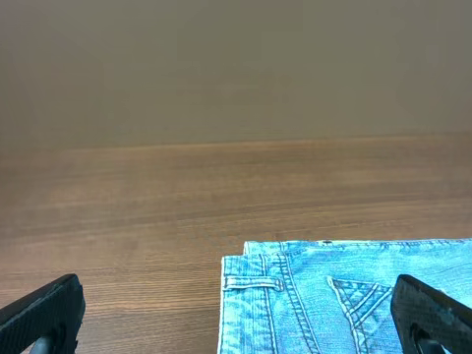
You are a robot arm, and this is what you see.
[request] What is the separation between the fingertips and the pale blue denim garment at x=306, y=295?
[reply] 193 mm
